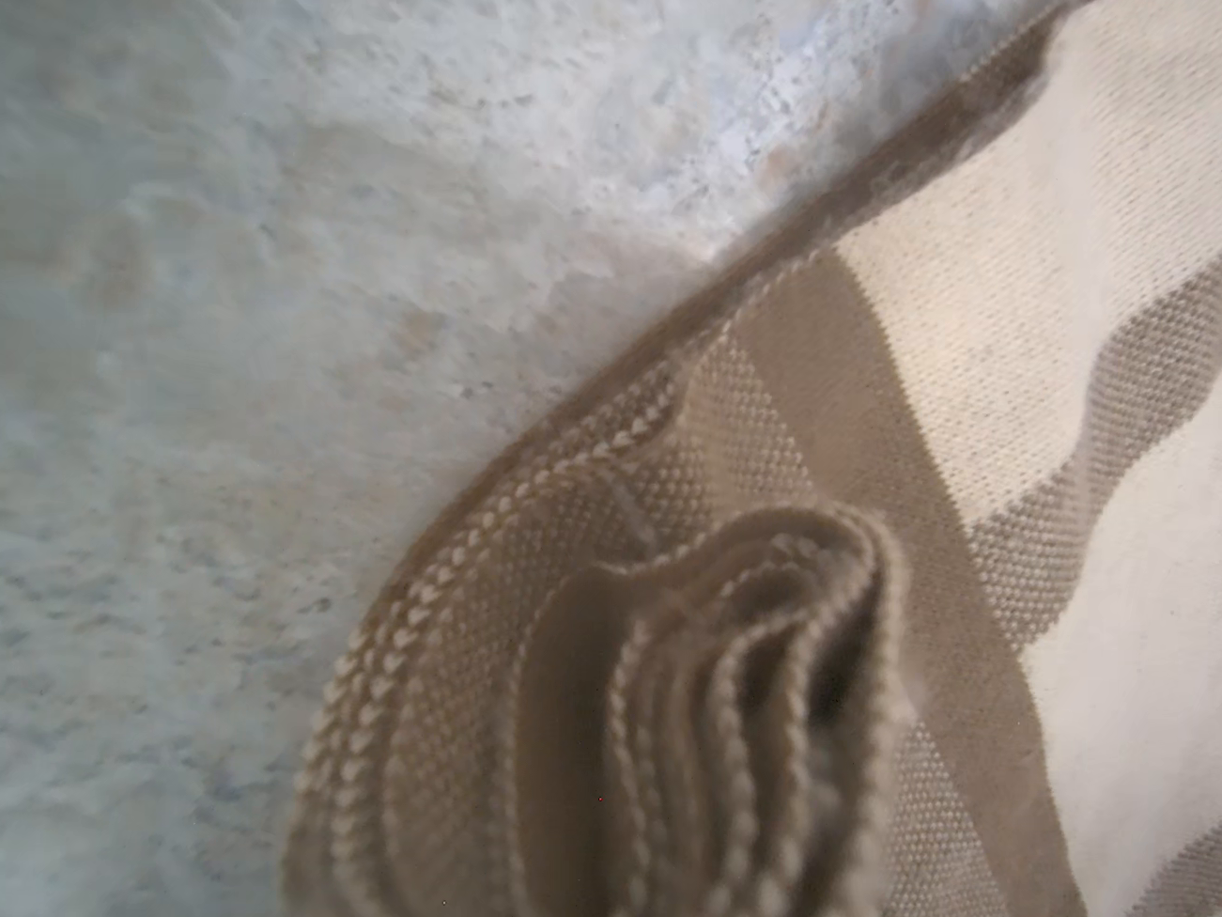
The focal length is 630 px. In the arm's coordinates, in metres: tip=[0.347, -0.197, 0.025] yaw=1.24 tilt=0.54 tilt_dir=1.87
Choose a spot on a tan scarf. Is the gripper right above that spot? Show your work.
Tan scarf: at (928, 597)
Going straight down, the gripper lands at: (585, 789)
Error right in the image ≈ 0.072 m
Error up in the image ≈ 0.022 m
Image right, in the arm's axes = (cos(yaw), sin(yaw)) = (cos(1.24), sin(1.24)) = (0.325, 0.946)
Image up, in the arm's axes = (-sin(yaw), cos(yaw)) = (-0.946, 0.325)
Move = error right · image right + error up · image up = 0.072 · (0.325, 0.946) + 0.022 · (-0.946, 0.325) = (0.003, 0.075) m
Goal = tip + move = (0.347, -0.197) + (0.003, 0.075) = (0.350, -0.122) m
Distance to move = √(0.003² + 0.075²) = 0.075 m
Lined up (within 0.02 m)? 0.075 ≥ 0.02, so no
